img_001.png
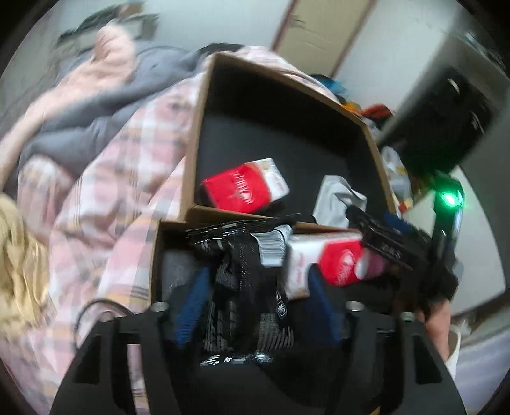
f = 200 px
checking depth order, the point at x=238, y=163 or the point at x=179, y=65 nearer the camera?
The point at x=238, y=163.
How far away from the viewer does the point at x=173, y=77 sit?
36.0 centimetres.
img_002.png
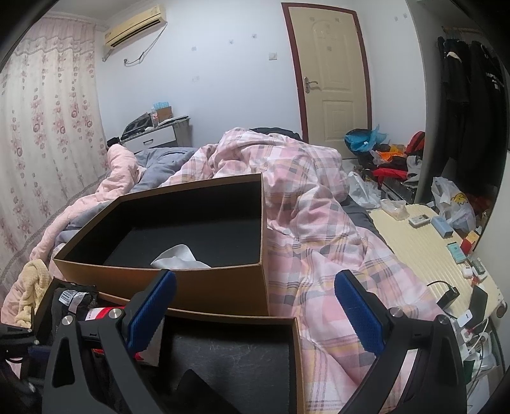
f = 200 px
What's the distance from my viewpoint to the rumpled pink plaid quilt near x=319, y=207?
30.7 centimetres.
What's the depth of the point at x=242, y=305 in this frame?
16.5 centimetres.
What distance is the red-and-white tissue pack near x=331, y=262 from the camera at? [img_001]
15.2 centimetres.
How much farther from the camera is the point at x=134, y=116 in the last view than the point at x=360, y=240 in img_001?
159.7 centimetres.
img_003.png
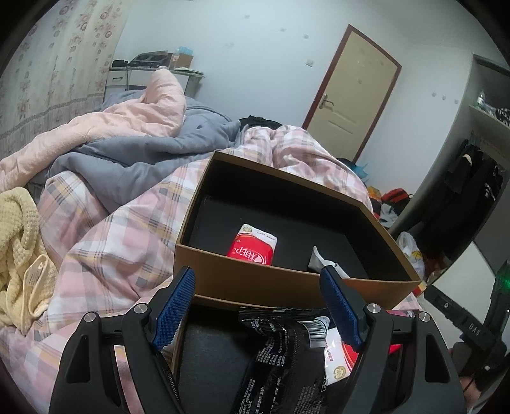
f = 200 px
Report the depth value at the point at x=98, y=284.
17.3 centimetres.
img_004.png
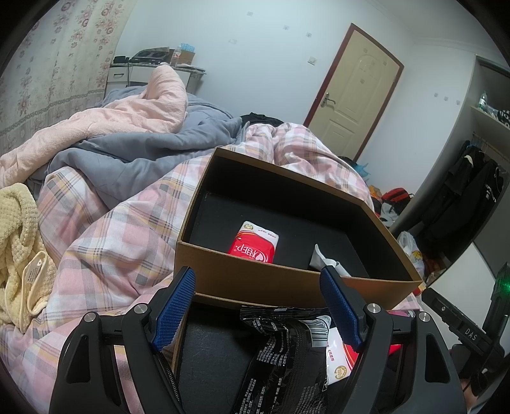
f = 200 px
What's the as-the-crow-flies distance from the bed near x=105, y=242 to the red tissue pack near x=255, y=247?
19.1 centimetres.
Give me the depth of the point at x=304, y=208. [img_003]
36.6 centimetres.
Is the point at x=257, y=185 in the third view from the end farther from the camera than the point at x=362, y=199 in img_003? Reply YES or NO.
NO.
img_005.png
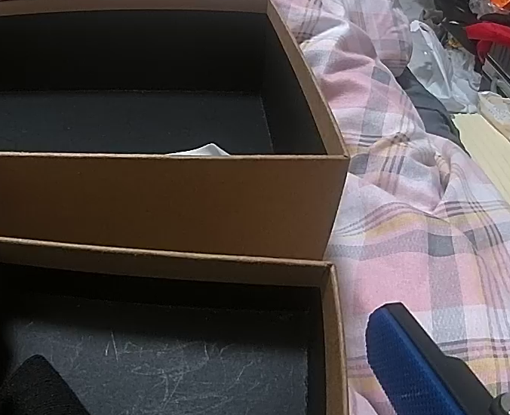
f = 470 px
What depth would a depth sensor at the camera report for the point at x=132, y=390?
15.1 centimetres.
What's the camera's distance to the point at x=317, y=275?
16.9 centimetres.
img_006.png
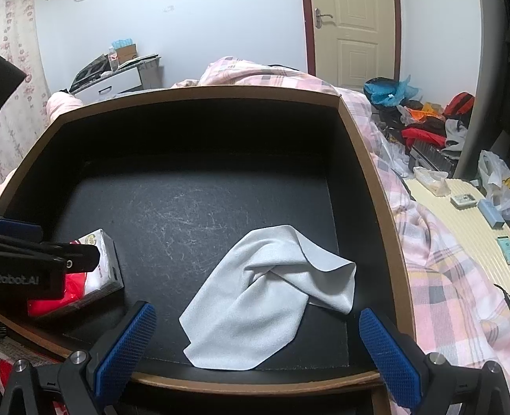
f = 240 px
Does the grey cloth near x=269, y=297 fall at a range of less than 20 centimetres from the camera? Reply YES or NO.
YES.
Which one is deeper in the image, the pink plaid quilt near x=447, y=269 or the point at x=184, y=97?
The point at x=184, y=97.
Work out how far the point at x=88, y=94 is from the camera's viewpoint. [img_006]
135.6 centimetres.
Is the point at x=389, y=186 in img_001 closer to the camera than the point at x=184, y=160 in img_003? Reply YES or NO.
YES.
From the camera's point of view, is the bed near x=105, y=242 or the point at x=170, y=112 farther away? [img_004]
The point at x=170, y=112.
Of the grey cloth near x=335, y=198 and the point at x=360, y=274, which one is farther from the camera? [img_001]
The grey cloth near x=335, y=198.
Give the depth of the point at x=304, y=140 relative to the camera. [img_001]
33.8 centimetres.
